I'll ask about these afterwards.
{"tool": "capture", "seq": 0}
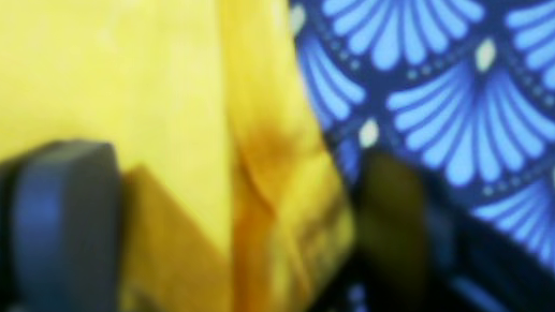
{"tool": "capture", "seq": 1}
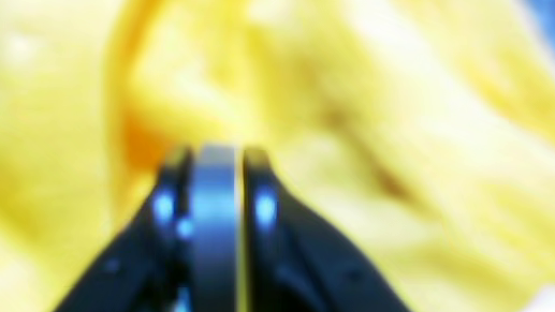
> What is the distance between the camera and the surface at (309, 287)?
0.083 meters
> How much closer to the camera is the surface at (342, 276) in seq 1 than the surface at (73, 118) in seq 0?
0.029 meters
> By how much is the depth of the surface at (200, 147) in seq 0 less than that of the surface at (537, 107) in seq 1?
0.035 meters
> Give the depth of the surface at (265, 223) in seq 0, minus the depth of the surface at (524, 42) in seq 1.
-0.043 meters
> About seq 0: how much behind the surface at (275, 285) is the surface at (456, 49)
0.024 meters
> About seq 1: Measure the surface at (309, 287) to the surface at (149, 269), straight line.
0.023 meters
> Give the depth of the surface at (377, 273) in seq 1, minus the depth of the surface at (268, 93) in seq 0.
-0.027 meters
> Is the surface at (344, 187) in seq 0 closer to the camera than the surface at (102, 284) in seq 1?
no
